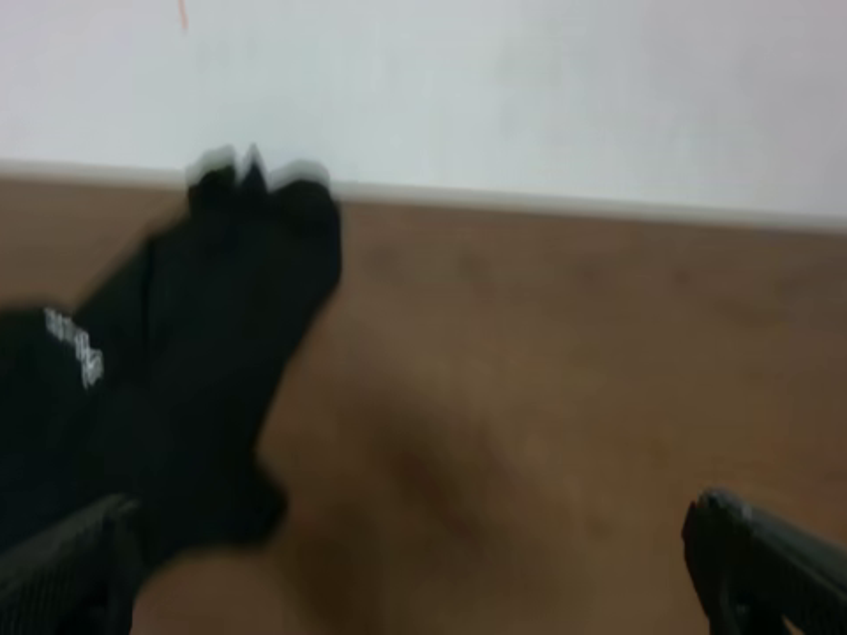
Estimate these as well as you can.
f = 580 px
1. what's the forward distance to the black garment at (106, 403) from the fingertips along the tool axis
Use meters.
0.253 meters
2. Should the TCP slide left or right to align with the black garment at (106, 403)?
Left
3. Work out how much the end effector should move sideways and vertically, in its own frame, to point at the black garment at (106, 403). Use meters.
0.213 meters to the left and 0.151 meters down
